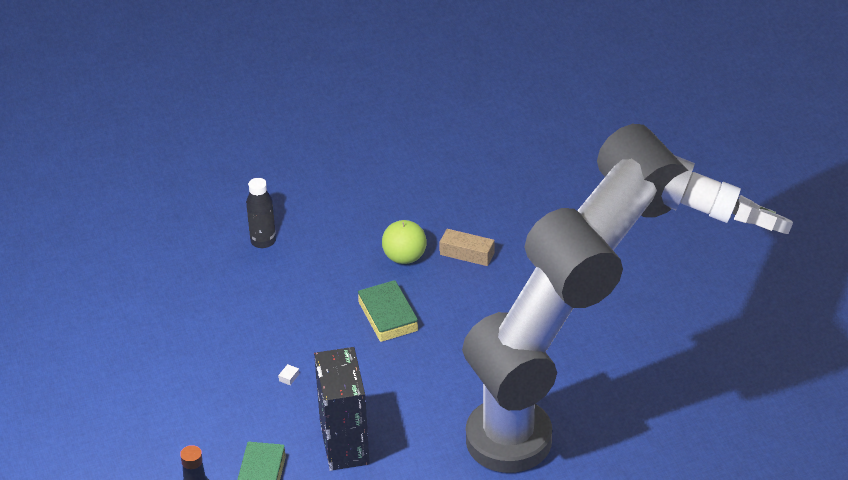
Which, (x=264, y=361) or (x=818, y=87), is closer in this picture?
(x=264, y=361)

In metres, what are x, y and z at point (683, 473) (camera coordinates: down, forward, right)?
(0.359, 3.153, 0.399)

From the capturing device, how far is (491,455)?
3.15 meters

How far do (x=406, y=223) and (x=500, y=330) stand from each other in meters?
0.48

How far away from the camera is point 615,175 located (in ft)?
10.24

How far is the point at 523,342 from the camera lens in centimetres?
303.1

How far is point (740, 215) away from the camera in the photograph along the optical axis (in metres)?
3.13

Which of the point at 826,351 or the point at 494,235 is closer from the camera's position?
the point at 826,351

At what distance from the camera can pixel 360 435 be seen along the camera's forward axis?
10.278 feet

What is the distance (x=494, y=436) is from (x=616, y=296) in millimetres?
417

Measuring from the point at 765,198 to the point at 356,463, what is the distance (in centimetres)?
93.6

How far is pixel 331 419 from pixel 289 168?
0.74 m

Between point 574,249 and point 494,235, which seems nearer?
point 574,249

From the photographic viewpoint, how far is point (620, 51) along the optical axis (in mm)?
3946

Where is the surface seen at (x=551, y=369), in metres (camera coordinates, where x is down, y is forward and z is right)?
(0.193, 3.056, 0.190)

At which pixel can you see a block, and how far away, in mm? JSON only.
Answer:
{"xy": [288, 374], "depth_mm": 3311}

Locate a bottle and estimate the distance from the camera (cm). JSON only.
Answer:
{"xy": [260, 214], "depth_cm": 350.3}

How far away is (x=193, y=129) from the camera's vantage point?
3801 millimetres

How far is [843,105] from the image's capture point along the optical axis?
3.81m
